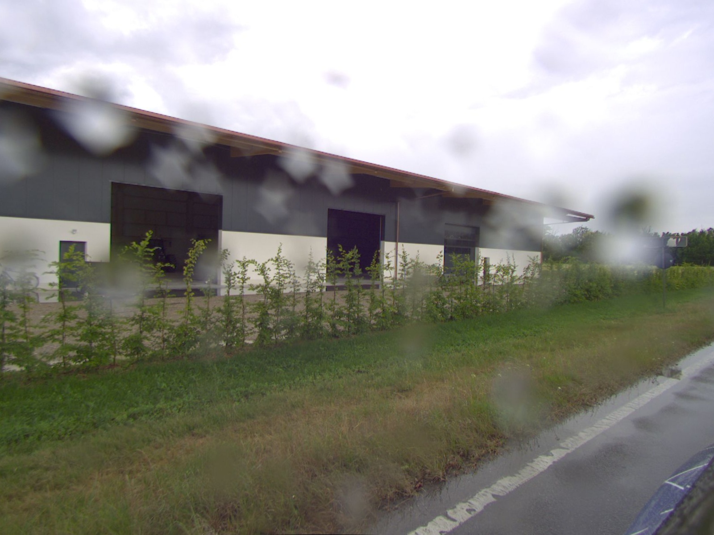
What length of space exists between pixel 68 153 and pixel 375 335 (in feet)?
58.5

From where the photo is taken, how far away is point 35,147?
1833 cm

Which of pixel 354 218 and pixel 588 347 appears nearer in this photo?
pixel 588 347

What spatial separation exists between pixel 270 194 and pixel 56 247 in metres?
12.0

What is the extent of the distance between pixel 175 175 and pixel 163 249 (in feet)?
61.2

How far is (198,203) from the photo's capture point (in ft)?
152

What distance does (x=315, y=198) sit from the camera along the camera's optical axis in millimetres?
29551

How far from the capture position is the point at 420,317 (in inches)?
446

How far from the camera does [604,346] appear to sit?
26.9 ft

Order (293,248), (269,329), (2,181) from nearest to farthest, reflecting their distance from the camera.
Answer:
(269,329), (2,181), (293,248)

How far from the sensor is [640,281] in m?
24.1

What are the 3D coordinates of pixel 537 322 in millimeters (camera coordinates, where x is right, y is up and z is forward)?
(5121, -1492, 13089)

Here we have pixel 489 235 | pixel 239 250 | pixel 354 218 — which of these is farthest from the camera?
pixel 354 218

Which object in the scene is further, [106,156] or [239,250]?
[239,250]

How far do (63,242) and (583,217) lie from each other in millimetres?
50600

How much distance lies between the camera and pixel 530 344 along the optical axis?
945cm

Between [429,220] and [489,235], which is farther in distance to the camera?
[489,235]

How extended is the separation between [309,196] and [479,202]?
2118cm

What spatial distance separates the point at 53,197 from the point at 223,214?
27.7ft

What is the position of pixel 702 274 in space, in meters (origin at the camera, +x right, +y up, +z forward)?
(25.85, -0.49, 35.40)

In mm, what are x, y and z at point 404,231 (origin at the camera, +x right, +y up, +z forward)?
(3791, 2793, 36230)

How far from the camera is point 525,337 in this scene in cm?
1085

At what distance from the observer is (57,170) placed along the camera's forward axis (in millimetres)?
18956
